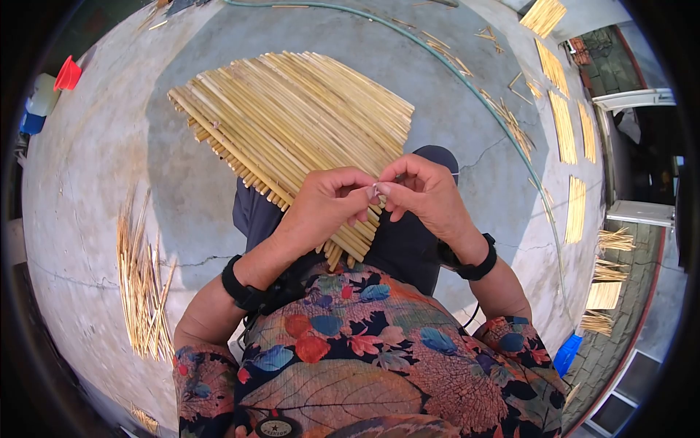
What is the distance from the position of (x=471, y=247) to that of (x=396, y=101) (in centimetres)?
63.8

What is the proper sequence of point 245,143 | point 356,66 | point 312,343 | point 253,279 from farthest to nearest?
point 356,66
point 245,143
point 253,279
point 312,343

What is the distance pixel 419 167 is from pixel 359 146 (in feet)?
0.834

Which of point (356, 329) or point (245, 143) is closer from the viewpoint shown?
point (356, 329)

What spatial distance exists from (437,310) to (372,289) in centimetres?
9.1

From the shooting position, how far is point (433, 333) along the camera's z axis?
0.207 metres

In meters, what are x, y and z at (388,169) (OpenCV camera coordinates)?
(0.042, -0.052, 0.240)

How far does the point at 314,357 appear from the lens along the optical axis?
0.177 meters

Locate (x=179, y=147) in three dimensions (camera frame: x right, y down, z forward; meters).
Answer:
(-0.671, -0.271, 0.660)

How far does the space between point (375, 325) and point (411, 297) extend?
0.241 ft

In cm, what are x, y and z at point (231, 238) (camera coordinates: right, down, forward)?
(-43.5, 7.6, 73.4)

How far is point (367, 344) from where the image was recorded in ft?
0.647

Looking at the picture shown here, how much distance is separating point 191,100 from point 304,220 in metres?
0.242

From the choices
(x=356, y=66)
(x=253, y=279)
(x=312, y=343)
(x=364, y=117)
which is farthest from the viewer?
(x=356, y=66)

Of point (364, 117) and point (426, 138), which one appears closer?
point (364, 117)

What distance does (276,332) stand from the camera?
207mm

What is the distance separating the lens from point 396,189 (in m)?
0.230

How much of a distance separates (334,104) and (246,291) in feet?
1.378

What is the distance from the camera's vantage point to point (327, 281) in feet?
0.987

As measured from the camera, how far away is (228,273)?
0.735 ft

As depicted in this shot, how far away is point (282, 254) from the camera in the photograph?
215 mm

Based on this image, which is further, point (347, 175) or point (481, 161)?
point (481, 161)

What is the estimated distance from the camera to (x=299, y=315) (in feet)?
0.751
